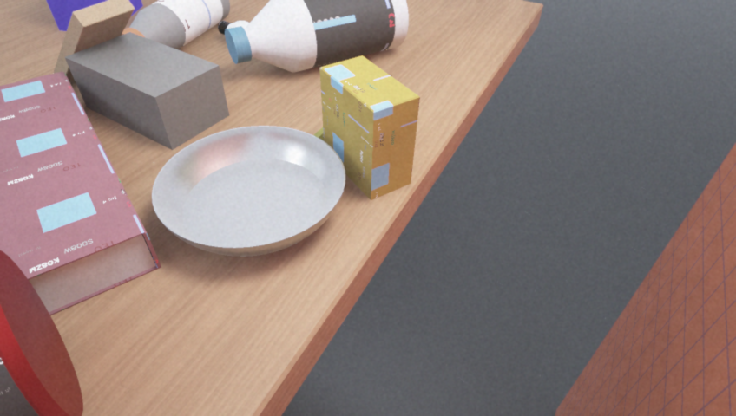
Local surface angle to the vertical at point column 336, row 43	5 degrees
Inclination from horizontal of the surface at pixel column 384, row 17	70 degrees
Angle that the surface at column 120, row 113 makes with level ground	90 degrees
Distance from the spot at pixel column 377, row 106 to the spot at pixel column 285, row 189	0.088 metres
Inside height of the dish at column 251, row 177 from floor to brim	0.020 metres
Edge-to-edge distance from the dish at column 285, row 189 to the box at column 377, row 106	0.009 metres
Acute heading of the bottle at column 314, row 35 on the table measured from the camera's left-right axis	31 degrees
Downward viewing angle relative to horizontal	43 degrees
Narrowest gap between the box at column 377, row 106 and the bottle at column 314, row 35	0.103 metres
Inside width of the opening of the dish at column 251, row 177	0.116 metres
